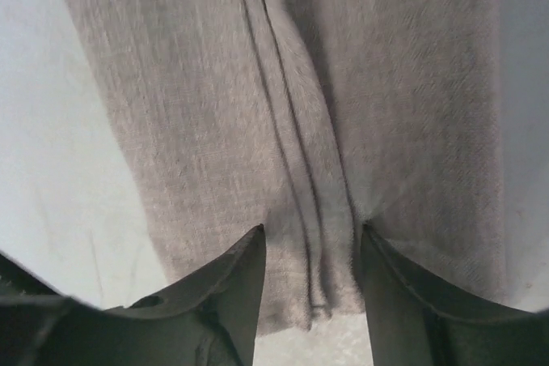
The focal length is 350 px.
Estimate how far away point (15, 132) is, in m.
0.206
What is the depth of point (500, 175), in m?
0.126
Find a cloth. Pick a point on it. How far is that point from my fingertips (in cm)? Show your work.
Where the fingertips would meet: at (312, 234), depth ≈ 14.9 cm
Cloth: at (302, 109), depth ≈ 13.0 cm
Forward = object depth - fingertip depth = 13.0 - 14.9 = -1.9 cm
Right of the fingertips ≈ -0.4 cm
Down from the fingertips ≈ -4.8 cm
Distance = √(forward² + right² + down²) = √((-1.9)² + (-0.4)² + (-4.8)²) = 5.2 cm
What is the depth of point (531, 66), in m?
0.114
